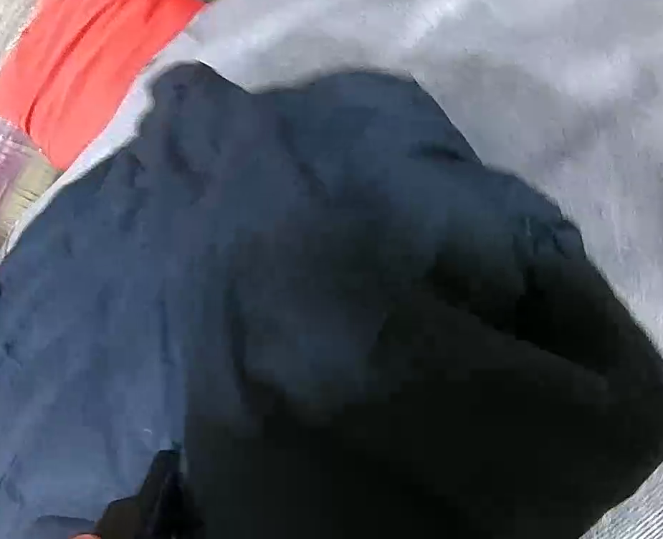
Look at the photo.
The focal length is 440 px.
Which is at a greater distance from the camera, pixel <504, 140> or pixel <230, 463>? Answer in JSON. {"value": "pixel <504, 140>"}
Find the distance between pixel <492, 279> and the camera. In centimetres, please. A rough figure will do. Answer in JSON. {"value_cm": 10}
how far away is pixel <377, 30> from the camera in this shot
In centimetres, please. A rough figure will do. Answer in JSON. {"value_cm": 23}
